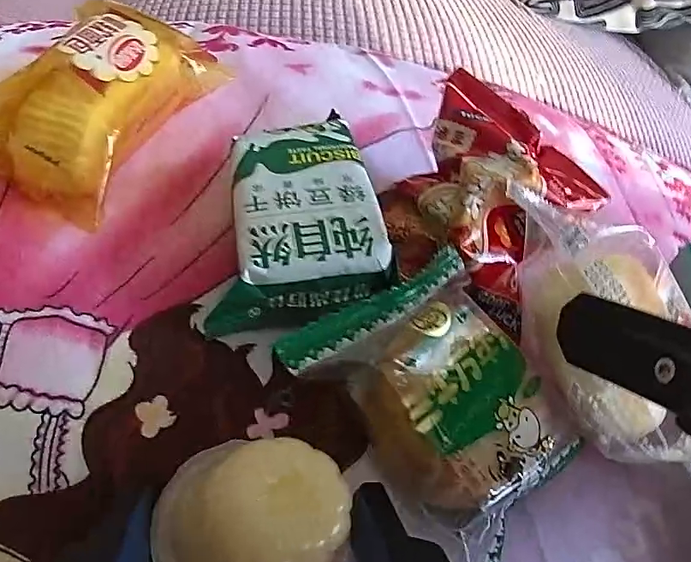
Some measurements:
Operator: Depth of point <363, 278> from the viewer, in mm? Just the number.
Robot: 139
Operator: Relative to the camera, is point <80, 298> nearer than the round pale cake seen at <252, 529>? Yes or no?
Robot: no
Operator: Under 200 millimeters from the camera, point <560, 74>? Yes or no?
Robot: no
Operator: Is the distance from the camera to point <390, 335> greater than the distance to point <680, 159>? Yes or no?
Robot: no
